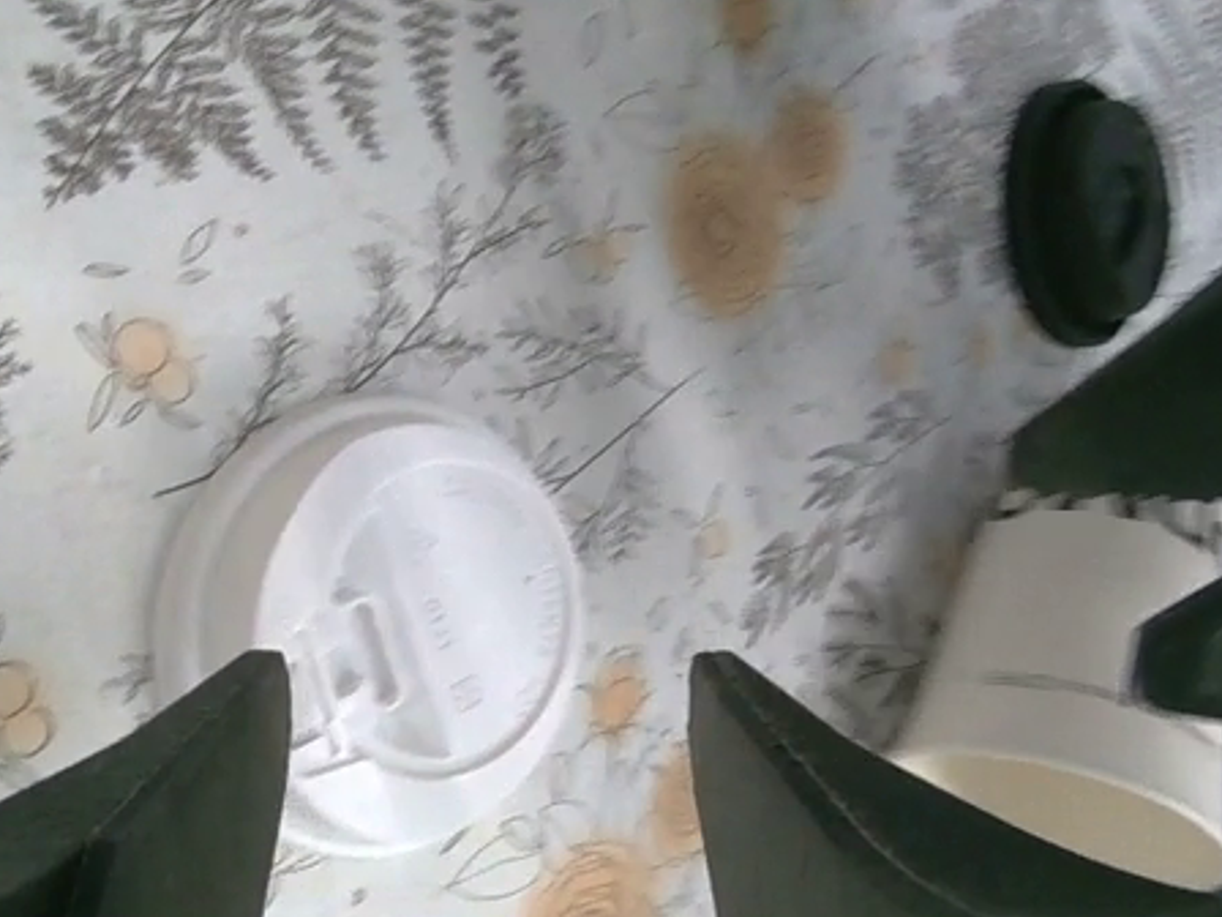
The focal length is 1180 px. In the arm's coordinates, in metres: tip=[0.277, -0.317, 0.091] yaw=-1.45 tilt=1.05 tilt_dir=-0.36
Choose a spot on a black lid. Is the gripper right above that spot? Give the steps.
Black lid: pixel (1086, 197)
Spot straight below the gripper: (263, 622)
Error right in the image: about 0.282 m
Error up in the image: about 0.120 m
Image right, in the arm's axes = (cos(yaw), sin(yaw)) = (cos(-1.45), sin(-1.45)) = (0.121, -0.993)
Image up, in the arm's axes = (-sin(yaw), cos(yaw)) = (0.993, 0.121)
Move = error right * image right + error up * image up = 0.282 * (0.121, -0.993) + 0.120 * (0.993, 0.121) = (0.153, -0.266) m
Goal = tip + move = (0.277, -0.317) + (0.153, -0.266) = (0.430, -0.583) m
Distance to move = sqrt(0.153^2 + (-0.266)^2) = 0.307 m
Lined up (within 0.02 m)? 0.307 >= 0.02, so no
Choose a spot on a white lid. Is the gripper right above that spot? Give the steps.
White lid: pixel (372, 555)
Spot straight below the gripper: (263, 622)
Error right in the image: about 0.024 m
Error up in the image: about 0.011 m
Image right, in the arm's axes = (cos(yaw), sin(yaw)) = (cos(-1.45), sin(-1.45)) = (0.121, -0.993)
Image up, in the arm's axes = (-sin(yaw), cos(yaw)) = (0.993, 0.121)
Move = error right * image right + error up * image up = 0.024 * (0.121, -0.993) + 0.011 * (0.993, 0.121) = (0.014, -0.023) m
Goal = tip + move = (0.277, -0.317) + (0.014, -0.023) = (0.291, -0.340) m
Distance to move = sqrt(0.014^2 + (-0.023)^2) = 0.027 m
Lined up (within 0.02 m)? 0.027 >= 0.02, so no
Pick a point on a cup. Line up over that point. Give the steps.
Cup: pixel (1037, 743)
Spot straight below the gripper: (263, 622)
Error right in the image: about 0.191 m
Error up in the image: about -0.038 m
Image right, in the arm's axes = (cos(yaw), sin(yaw)) = (cos(-1.45), sin(-1.45)) = (0.121, -0.993)
Image up, in the arm's axes = (-sin(yaw), cos(yaw)) = (0.993, 0.121)
Move = error right * image right + error up * image up = 0.191 * (0.121, -0.993) + (-0.038) * (0.993, 0.121) = (-0.015, -0.194) m
Goal = tip + move = (0.277, -0.317) + (-0.015, -0.194) = (0.262, -0.511) m
Distance to move = sqrt((-0.015)^2 + (-0.194)^2) = 0.195 m
Lined up already (within 0.02 m)? 0.195 >= 0.02, so no
